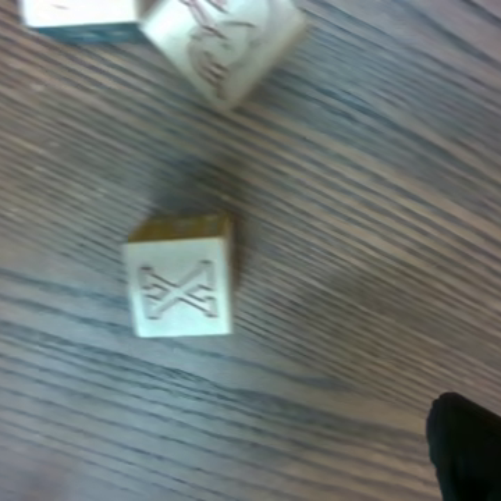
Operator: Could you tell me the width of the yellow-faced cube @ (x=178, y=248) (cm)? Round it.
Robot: I'd put it at 3 centimetres.
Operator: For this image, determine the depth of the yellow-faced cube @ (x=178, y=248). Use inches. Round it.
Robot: Estimated at 5 inches.
